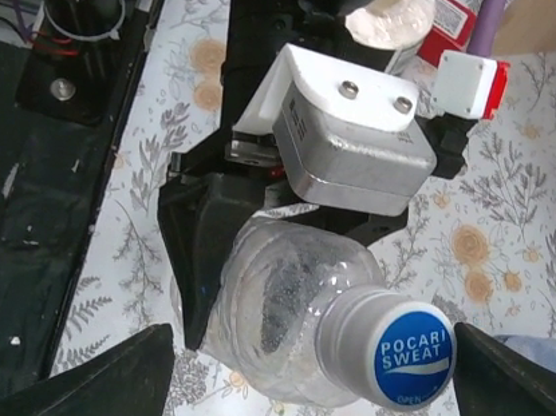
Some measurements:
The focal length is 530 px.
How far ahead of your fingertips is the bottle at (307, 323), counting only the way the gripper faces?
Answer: Roughly 7 mm
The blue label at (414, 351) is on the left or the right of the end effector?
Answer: Right
